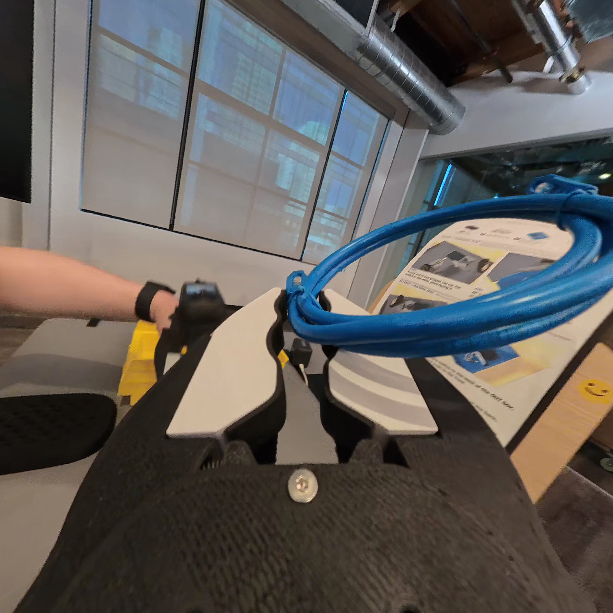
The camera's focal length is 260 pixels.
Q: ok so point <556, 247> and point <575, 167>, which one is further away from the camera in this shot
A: Point <575, 167>, by depth.
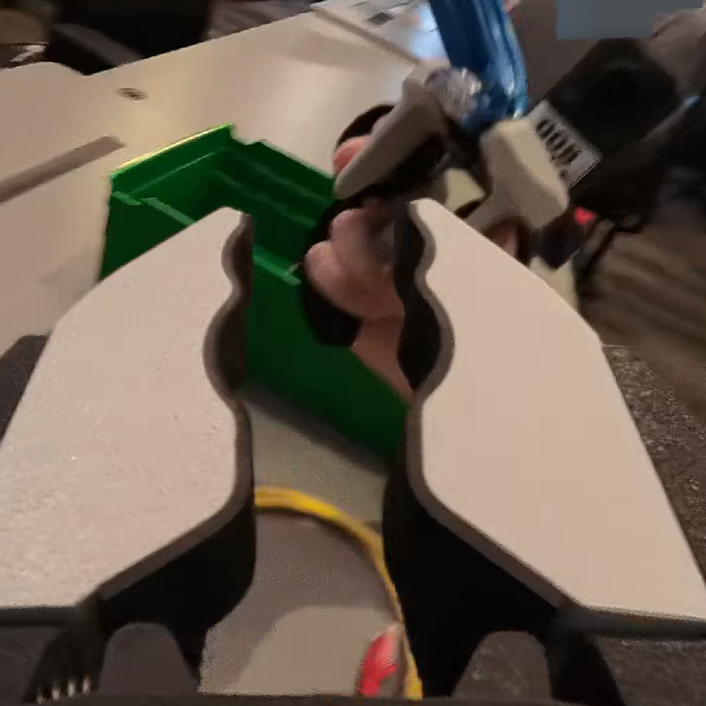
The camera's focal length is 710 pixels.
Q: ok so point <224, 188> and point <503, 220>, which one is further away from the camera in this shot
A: Point <224, 188>, by depth.
